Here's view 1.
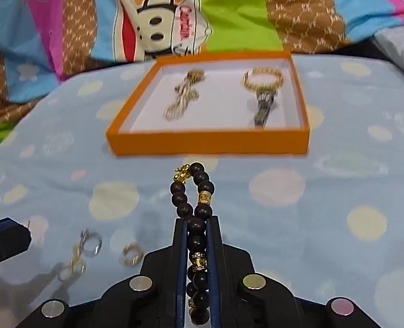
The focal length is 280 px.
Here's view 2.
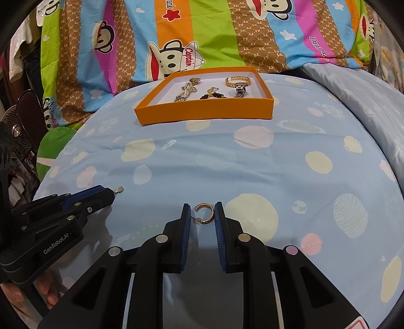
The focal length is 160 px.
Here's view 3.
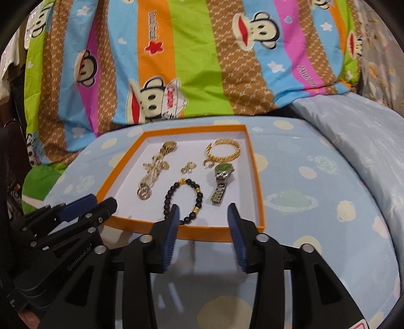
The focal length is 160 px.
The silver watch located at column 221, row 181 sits 20 cm from the camera.
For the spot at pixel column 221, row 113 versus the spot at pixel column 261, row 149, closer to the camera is the spot at pixel column 261, row 149.
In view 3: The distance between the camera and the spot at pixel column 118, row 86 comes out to 46 cm.
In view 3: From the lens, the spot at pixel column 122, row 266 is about 6 cm away.
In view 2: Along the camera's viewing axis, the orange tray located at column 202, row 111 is 21 cm out.
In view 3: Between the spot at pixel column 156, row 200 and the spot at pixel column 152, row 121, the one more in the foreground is the spot at pixel column 156, row 200.
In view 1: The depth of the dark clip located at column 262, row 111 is 32 cm.
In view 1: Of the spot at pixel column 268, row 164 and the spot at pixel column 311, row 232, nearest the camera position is the spot at pixel column 311, row 232.
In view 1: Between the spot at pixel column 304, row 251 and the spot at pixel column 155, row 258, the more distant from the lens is the spot at pixel column 304, row 251.
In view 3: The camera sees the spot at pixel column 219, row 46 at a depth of 41 cm.
